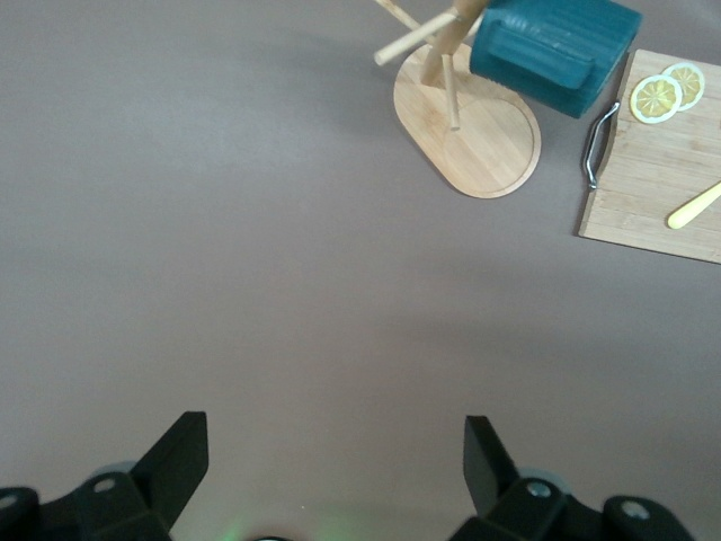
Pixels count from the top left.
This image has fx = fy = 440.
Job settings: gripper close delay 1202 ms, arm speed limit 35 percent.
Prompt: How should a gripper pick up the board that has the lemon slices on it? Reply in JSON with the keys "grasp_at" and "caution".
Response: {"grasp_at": "the metal handle on its edge", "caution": "keep it level so the things on top don't slide off"}

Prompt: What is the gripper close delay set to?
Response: 1202 ms

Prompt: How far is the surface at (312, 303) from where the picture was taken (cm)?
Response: 61.0

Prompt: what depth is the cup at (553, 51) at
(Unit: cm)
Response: 28.6

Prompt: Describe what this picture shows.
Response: Two black gripper fingers point toward a grey surface with a wooden peg stand holding a teal mug and a wooden board with lemon slices and a pale yellow handle on it.

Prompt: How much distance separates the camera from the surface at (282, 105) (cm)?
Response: 55.8

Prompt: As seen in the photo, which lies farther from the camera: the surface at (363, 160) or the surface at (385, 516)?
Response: surface at (385, 516)

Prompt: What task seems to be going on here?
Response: Possibly hanging or removing a mug

